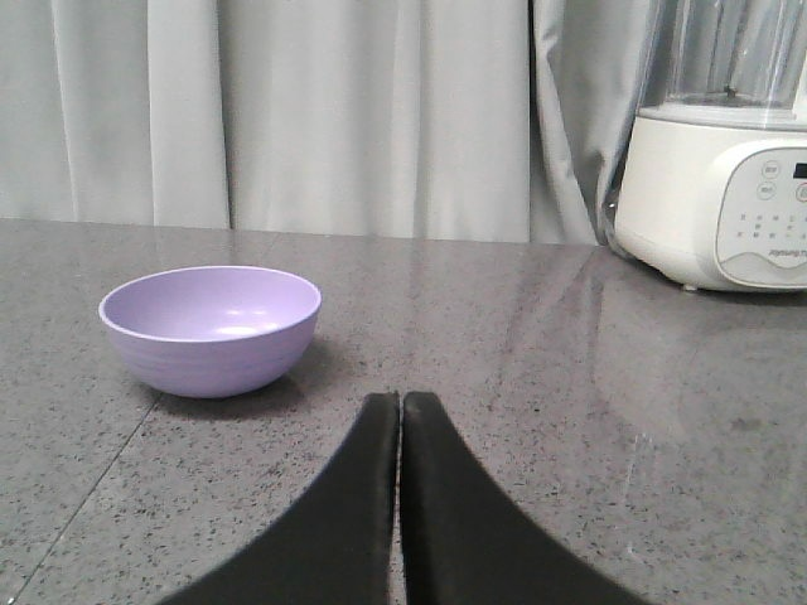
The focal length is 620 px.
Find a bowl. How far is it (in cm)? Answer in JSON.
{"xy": [194, 330], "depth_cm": 44.2}
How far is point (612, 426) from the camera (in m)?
0.386
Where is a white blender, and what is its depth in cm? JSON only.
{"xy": [713, 198], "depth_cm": 57.7}
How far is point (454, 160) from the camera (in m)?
0.780
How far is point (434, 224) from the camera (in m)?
0.805
